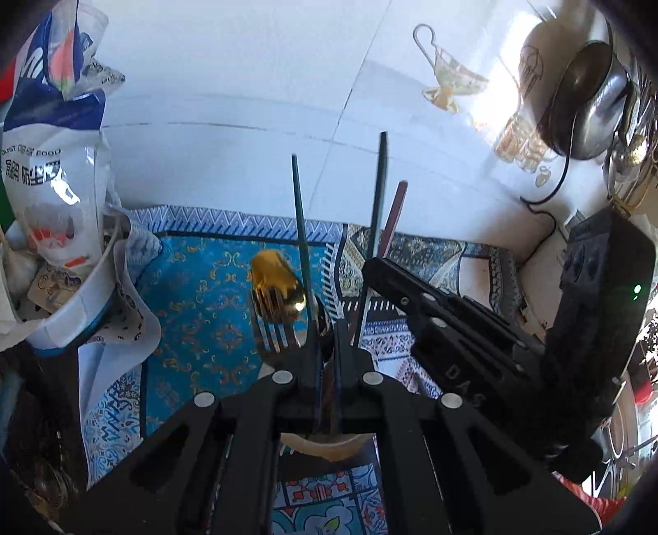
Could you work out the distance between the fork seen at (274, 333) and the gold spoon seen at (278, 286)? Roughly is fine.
0.03 m
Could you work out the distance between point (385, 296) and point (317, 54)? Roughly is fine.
0.21 m
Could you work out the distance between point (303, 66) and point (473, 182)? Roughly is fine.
0.27 m
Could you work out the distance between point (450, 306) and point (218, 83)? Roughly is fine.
0.26 m
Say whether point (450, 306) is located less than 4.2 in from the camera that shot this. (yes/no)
no
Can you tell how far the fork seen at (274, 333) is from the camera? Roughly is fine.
0.15 m
